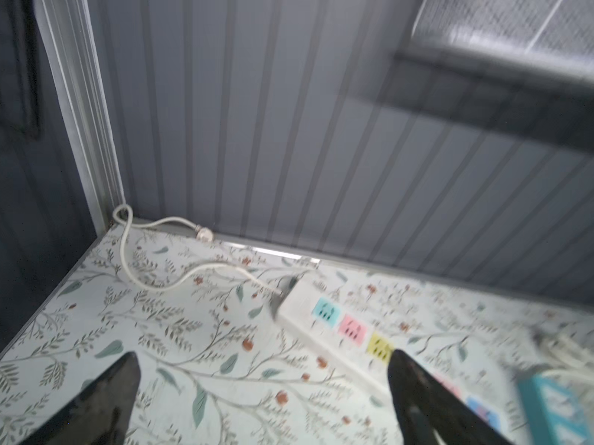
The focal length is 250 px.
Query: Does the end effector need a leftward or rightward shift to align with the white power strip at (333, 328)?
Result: Pretty sure it's right.
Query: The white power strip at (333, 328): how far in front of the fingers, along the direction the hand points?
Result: 7.6 inches.
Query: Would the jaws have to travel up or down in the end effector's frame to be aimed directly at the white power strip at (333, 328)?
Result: Go down.
